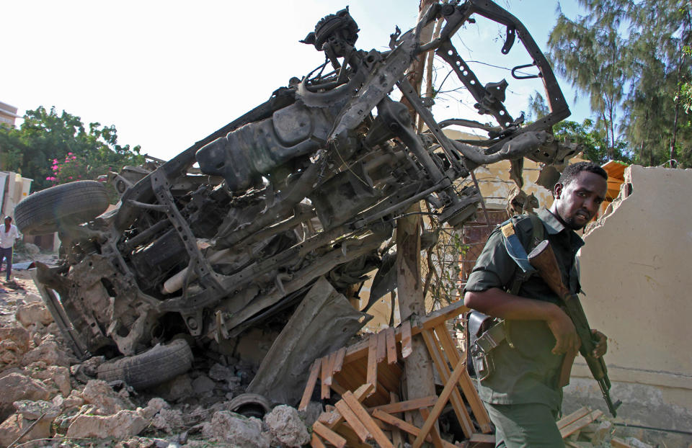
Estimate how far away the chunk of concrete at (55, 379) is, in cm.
388.3
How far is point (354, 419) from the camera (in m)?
3.641
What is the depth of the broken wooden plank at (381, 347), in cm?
425.4
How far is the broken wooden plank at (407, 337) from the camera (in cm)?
421.9
